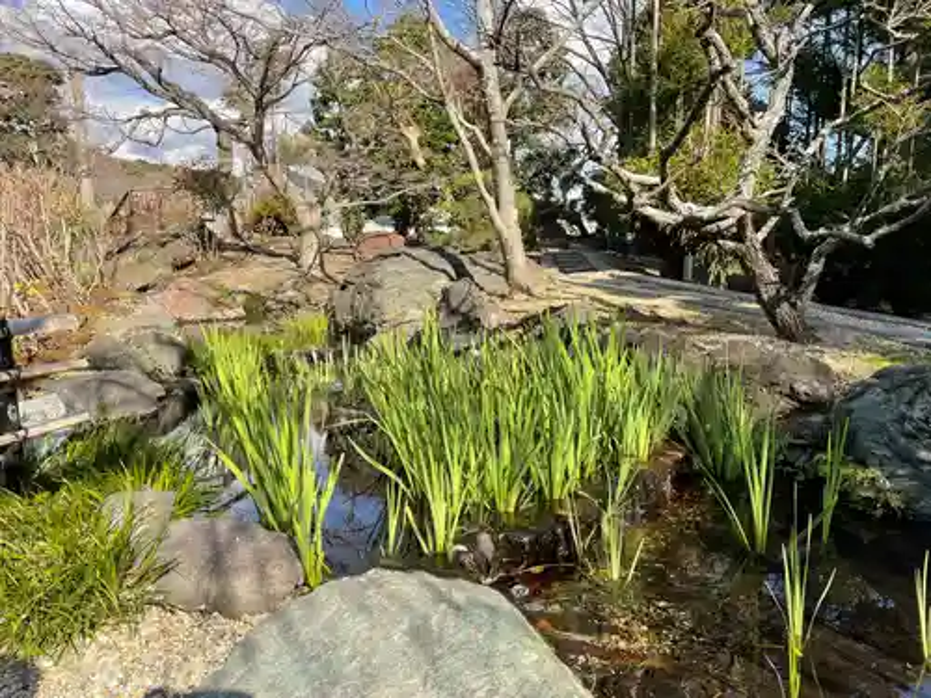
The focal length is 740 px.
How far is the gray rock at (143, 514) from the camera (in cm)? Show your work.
Edge pixels: (103, 510), (174, 510)
Physical size: about 21.9 cm
Apparent size = 174 - 103 = 71 px
Depth = focal length * physical size / apparent size = 740 * 21.9 / 71 = 228.3 cm
